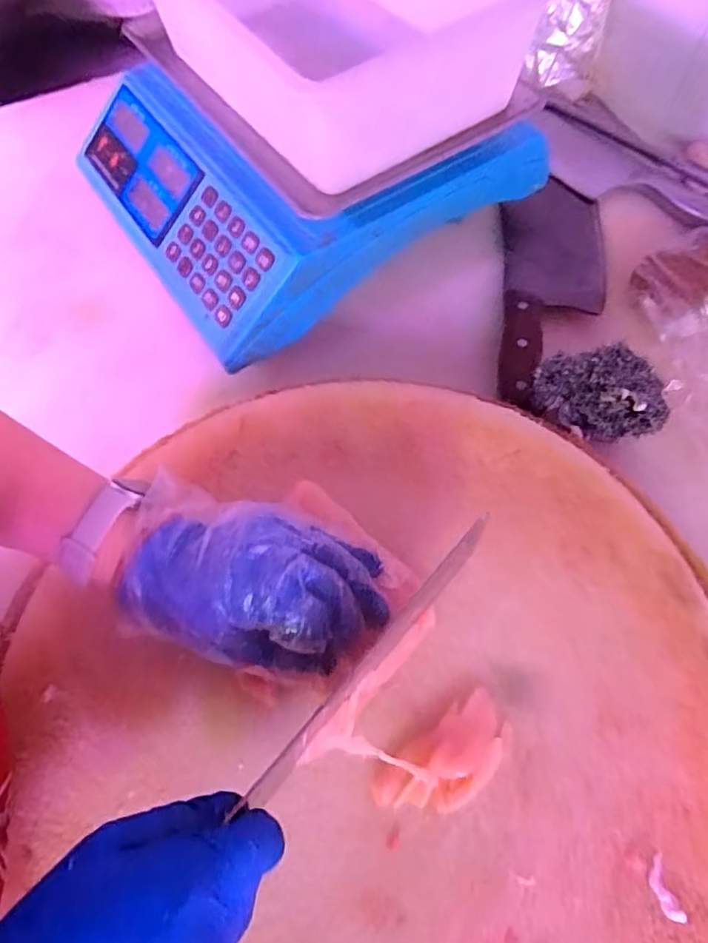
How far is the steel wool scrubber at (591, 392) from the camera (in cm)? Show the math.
Edges: (529, 395), (665, 395)
Physical size: about 10.2 cm
Size in the image = 665 - 529 = 136 px
Focal length: about 590 px
Distance = focal length * physical size / size in the image = 590 * 10.2 / 136 = 44.2 cm
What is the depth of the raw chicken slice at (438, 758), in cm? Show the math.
Edges: (378, 806), (496, 704)
Physical size: about 8.2 cm
Size in the image = sqrt((496 - 378)^2 + (806 - 704)^2) = 156 px
Distance = focal length * physical size / size in the image = 590 * 8.2 / 156 = 31.0 cm
